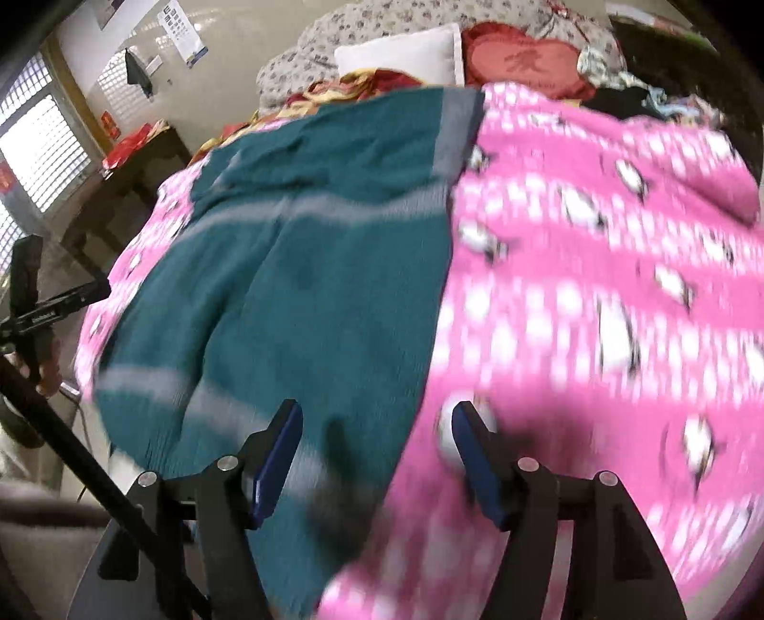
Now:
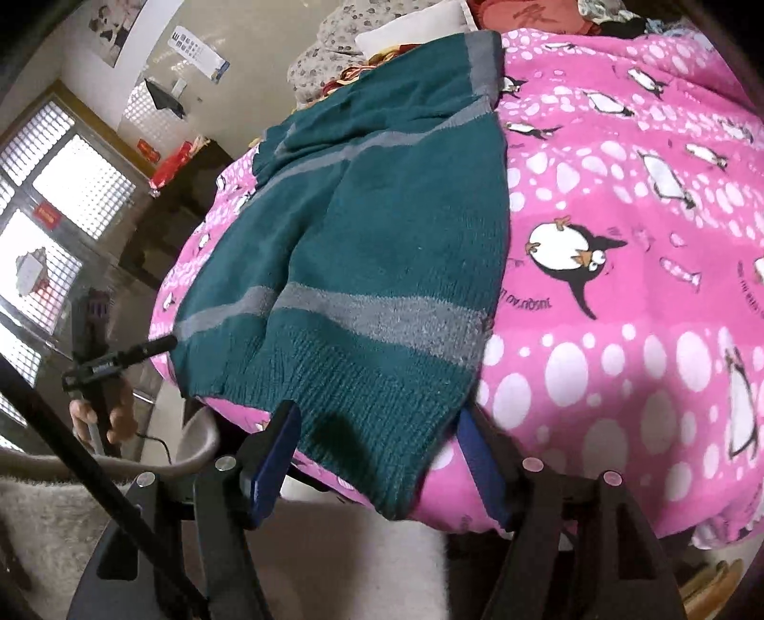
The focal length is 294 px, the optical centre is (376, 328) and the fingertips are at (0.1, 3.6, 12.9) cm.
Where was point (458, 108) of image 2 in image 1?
[410, 187]
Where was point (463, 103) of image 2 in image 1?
[418, 181]
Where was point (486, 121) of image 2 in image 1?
[436, 223]
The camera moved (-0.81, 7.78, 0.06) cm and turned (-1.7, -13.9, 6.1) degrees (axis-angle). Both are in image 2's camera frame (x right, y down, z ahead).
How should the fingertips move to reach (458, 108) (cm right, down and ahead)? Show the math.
Same point in image 1: (410, 187)
Lens distortion: too large to triangulate
Depth by eye: about 21.0 cm
Right of the camera: about 7.6 cm
Down from the camera: about -20.6 cm
From the fingertips = (right, down, depth) - fingertips = (7.6, -20.6, 21.0) - (0.1, 3.6, 12.9) = (7.5, -24.2, 8.1) cm
Between the fingers? no
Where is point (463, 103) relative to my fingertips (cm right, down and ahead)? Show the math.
Same point in image 1: (418, 181)
Lens distortion: too large to triangulate
Depth by eye: about 20.5 cm
Right of the camera: about 8.1 cm
Down from the camera: about -20.9 cm
From the fingertips = (right, down, depth) - fingertips = (8.1, -20.9, 20.5) - (0.1, 3.6, 12.9) = (8.0, -24.5, 7.6) cm
Between the fingers? no
